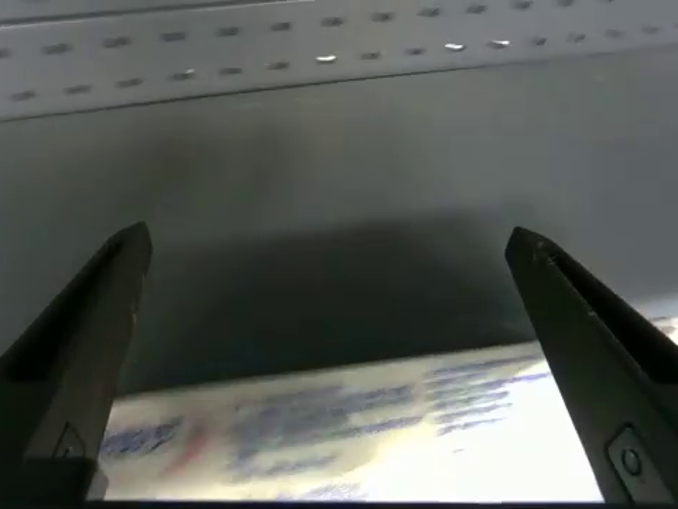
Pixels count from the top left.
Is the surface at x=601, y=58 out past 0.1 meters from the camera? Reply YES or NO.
YES
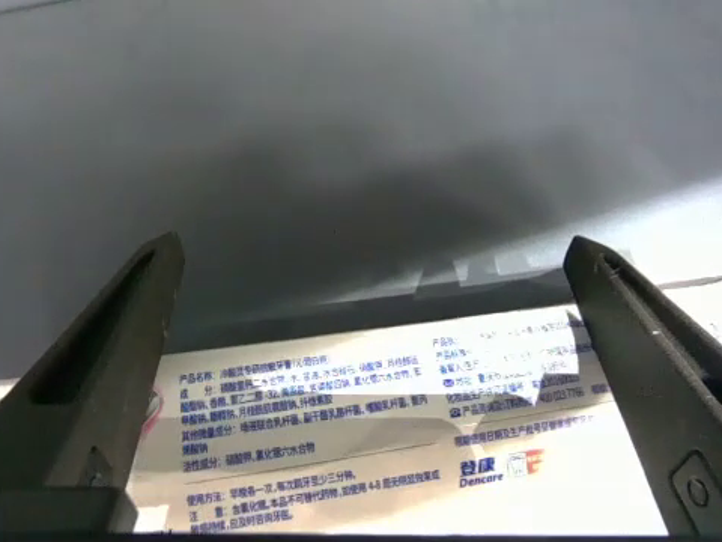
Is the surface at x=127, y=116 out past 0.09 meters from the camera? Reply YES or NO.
YES
